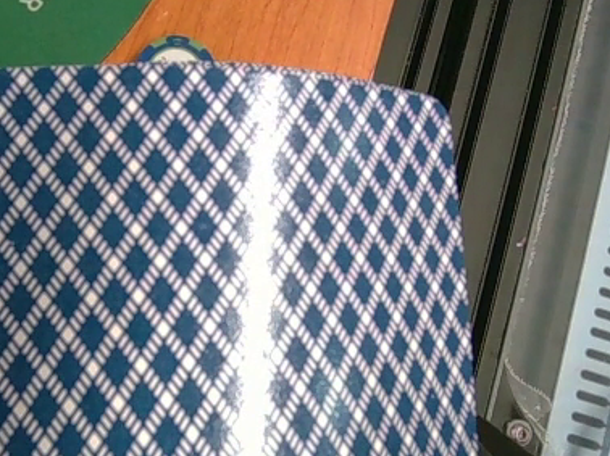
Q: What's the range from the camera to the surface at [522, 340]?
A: 33 centimetres
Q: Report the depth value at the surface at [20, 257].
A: 6 centimetres
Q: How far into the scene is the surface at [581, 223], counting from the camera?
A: 35 centimetres
